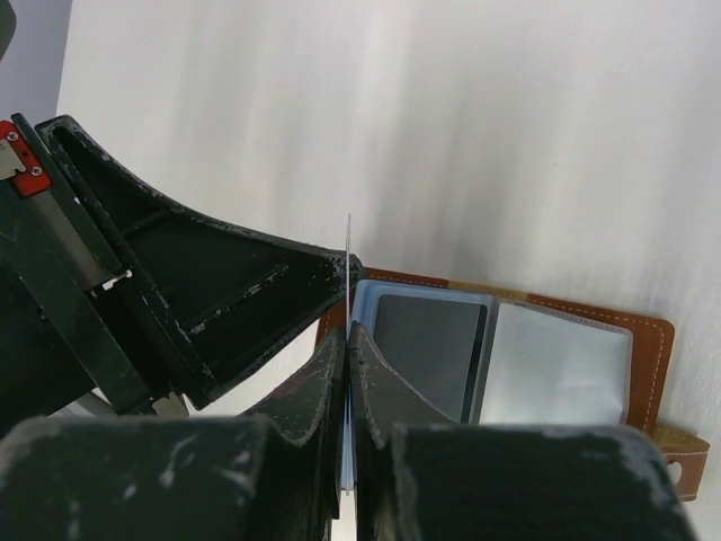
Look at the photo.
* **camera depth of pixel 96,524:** 2.9 cm
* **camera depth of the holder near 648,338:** 17.9 cm
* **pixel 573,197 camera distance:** 19.8 cm
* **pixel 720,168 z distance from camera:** 17.1 cm
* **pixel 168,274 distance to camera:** 14.9 cm
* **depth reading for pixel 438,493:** 3.1 cm
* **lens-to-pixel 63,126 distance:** 12.7 cm
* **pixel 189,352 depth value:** 14.1 cm
